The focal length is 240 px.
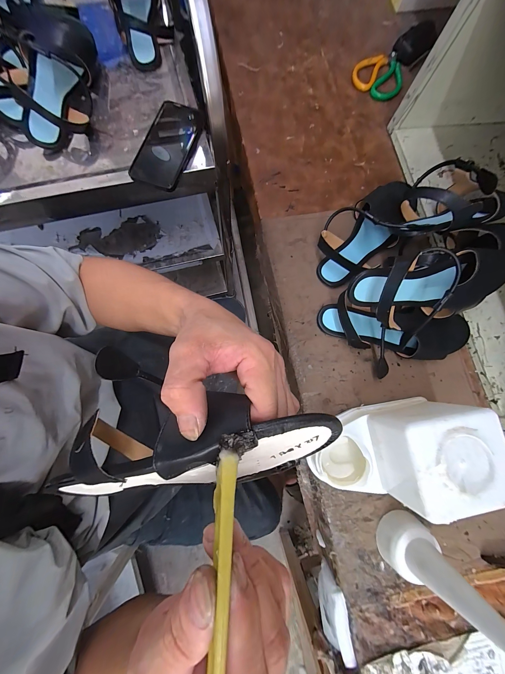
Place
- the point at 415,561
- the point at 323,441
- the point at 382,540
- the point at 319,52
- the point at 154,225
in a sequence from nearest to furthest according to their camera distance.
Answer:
1. the point at 323,441
2. the point at 415,561
3. the point at 382,540
4. the point at 319,52
5. the point at 154,225

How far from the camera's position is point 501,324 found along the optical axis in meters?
0.400

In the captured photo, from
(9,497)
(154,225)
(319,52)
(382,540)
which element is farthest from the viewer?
(154,225)

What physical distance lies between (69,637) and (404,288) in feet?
1.687

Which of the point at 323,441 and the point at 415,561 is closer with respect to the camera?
the point at 323,441

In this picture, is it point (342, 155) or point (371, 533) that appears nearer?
point (371, 533)

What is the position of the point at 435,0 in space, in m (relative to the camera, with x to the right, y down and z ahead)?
(0.426, -0.784, 0.548)

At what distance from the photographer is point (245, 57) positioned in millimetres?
503

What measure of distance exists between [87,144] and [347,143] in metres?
0.476

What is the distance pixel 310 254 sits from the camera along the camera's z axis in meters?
0.413

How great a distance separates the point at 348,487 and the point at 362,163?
0.560 meters

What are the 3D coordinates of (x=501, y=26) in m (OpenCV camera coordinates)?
(0.355, -0.443, 0.335)

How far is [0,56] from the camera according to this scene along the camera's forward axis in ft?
1.319

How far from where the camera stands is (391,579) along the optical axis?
325 mm

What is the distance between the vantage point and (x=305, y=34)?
20.04 inches

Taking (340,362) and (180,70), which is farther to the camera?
(180,70)

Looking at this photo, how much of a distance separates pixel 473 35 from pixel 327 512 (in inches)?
28.09

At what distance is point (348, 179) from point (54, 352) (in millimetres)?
541

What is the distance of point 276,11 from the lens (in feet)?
1.693

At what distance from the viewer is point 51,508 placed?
22.0cm

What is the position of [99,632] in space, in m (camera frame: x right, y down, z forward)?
(-0.151, 0.293, 0.233)

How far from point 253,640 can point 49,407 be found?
25.3 centimetres

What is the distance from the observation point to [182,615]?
104mm
